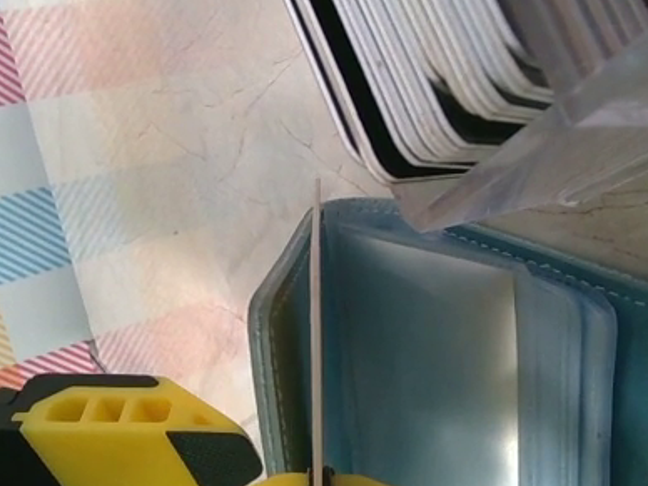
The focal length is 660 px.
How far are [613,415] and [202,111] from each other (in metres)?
0.182

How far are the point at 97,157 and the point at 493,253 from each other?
344 mm

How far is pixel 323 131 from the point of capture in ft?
0.585

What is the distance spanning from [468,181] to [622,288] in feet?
0.178

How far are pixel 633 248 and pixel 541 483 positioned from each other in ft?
0.170

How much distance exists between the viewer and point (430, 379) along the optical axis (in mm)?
145

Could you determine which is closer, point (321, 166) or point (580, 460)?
point (580, 460)

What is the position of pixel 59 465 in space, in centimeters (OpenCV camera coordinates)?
(-7.2, 6.1, 17.6)

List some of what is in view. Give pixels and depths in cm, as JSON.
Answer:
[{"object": "pockets", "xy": [436, 379], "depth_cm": 14.4}]

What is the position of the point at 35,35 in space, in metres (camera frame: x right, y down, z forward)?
(-0.211, -0.151, 0.477)

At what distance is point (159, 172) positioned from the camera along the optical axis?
1.031 ft

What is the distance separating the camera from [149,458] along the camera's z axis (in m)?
0.174

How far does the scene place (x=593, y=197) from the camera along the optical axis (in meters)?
0.111

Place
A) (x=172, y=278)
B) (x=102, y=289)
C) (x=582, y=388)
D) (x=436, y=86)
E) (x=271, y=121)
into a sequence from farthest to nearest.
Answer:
1. (x=102, y=289)
2. (x=172, y=278)
3. (x=271, y=121)
4. (x=582, y=388)
5. (x=436, y=86)

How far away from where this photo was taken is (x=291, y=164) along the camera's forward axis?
0.655ft

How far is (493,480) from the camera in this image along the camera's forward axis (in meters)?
0.138

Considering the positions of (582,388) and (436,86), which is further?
(582,388)

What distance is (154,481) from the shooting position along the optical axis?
178 millimetres
